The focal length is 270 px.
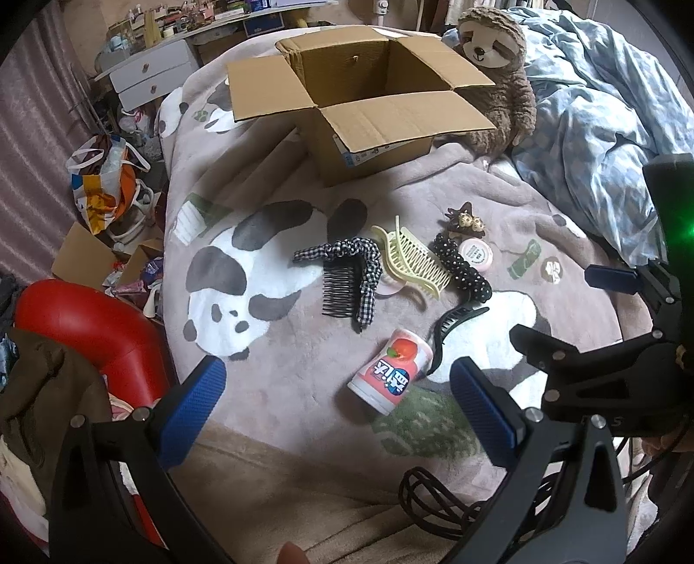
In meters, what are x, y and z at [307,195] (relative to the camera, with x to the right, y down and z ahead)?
(-0.048, -0.123, 0.384)

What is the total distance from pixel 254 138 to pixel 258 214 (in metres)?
0.16

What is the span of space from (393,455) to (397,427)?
3.5 cm

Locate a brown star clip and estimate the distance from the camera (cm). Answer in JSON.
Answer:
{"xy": [465, 220], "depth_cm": 32.6}

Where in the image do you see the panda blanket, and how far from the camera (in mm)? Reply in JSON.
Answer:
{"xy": [243, 269], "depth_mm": 347}

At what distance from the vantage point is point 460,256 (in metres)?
0.32

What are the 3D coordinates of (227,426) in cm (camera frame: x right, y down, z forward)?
(-13.5, 17.9, 26.7)

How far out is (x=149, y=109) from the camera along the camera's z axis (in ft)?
2.31

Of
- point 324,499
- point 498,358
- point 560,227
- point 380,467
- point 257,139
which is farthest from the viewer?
point 257,139

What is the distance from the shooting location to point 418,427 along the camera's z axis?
25.9cm

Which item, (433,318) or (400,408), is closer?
(400,408)

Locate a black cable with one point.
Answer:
(434, 499)

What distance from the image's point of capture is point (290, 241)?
0.36 m

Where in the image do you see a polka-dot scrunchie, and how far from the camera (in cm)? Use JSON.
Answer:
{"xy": [462, 267], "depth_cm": 30.9}

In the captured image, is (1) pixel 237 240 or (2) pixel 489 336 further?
(1) pixel 237 240

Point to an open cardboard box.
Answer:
[369,100]

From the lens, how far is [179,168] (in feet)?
1.47

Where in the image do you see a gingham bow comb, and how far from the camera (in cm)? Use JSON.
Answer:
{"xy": [347, 273], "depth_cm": 32.7}

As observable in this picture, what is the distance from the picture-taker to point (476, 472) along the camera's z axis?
0.22 m

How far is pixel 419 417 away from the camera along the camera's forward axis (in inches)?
10.38

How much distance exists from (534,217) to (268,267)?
0.41 m

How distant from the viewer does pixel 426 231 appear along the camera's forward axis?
340 mm

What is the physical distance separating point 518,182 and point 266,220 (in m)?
0.41
